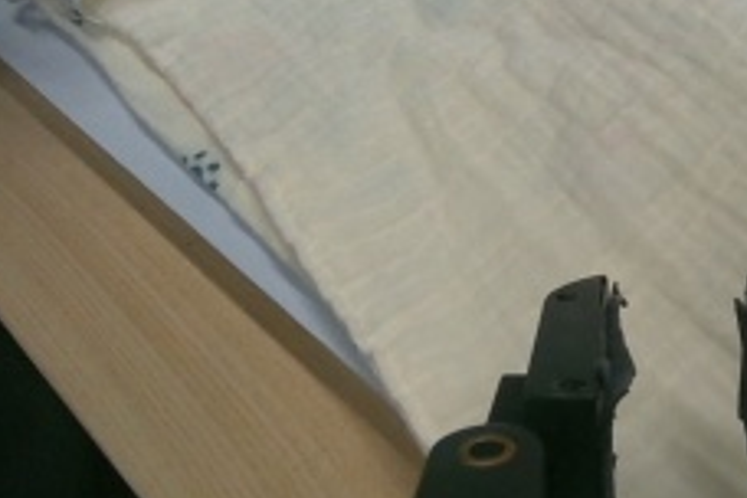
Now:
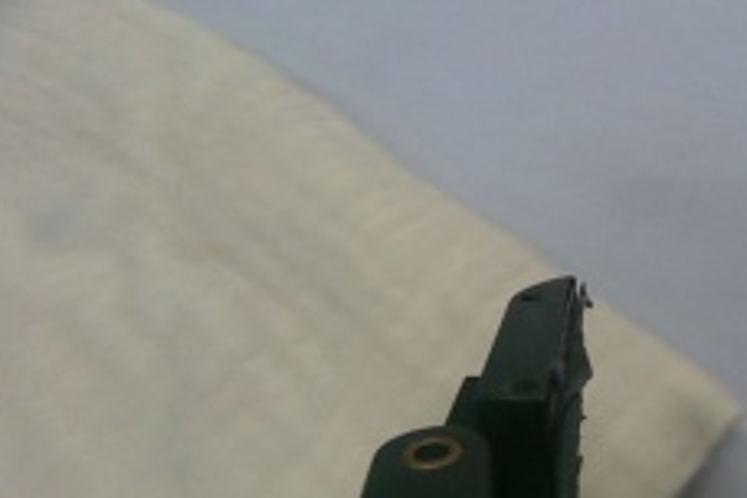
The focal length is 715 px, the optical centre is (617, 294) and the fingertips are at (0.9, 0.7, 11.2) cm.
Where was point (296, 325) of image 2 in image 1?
[667, 83]
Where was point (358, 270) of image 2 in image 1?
[723, 40]
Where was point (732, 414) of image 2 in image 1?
out of view
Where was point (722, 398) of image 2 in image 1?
out of view
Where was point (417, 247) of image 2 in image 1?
out of view
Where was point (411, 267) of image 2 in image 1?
out of view
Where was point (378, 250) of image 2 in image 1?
[734, 30]
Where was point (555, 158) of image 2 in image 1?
out of view
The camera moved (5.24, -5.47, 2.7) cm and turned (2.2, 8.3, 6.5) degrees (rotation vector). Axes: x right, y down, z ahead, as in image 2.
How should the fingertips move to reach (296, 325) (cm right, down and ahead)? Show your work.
Match in image 1: (667, 83)
Lens distortion: small
With the camera's turn undone = (667, 83) rotated by (-2.2, -8.3, -6.5) degrees = (541, 114)
Shift in x = 541 − 296 = 245 px
Pixels from centre = 541 − 617 = -76 px
Depth = (focal length × move right − pixels from centre × move ahead) ÷ shift = (715 × 5.24 − (-76) × 2.7) ÷ 245 = (3746.6 − (-205.2)) ÷ 245 = 3951.8 ÷ 245 = 16.1 cm
Right of the camera = (x − centre x) × depth ÷ focal length = (296 − 617) × 16.1 ÷ 715 = -7.2 cm
Down from the camera = (y − centre y) × depth ÷ focal length = (325 − 294) × 16.1 ÷ 715 = 0.7 cm
From the fingertips = (right, down, depth) − fingertips = (-7.2, 0.7, 16.1) − (0.9, 0.7, 11.2) = (-8.1, 0.0, 4.9) cm
Between the fingers? no
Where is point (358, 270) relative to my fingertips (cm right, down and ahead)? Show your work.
Match in image 1: (723, 40)
Lens distortion: small
With the camera's turn undone = (723, 40) rotated by (-2.2, -8.3, -6.5) degrees = (591, 68)
Shift in x = 591 − 358 = 233 px
Pixels from centre = 591 − 617 = -26 px
Depth = (focal length × move right − pixels from centre × move ahead) ÷ shift = (715 × 5.24 − (-26) × 2.7) ÷ 233 = (3746.6 − (-70.2)) ÷ 233 = 3816.8 ÷ 233 = 16.4 cm
Right of the camera = (x − centre x) × depth ÷ focal length = (358 − 617) × 16.4 ÷ 715 = -5.9 cm
Down from the camera = (y − centre y) × depth ÷ focal length = (270 − 294) × 16.4 ÷ 715 = -0.6 cm
From the fingertips = (right, down, depth) − fingertips = (-5.9, -0.6, 16.4) − (0.9, 0.7, 11.2) = (-6.8, -1.3, 5.2) cm
Between the fingers? no
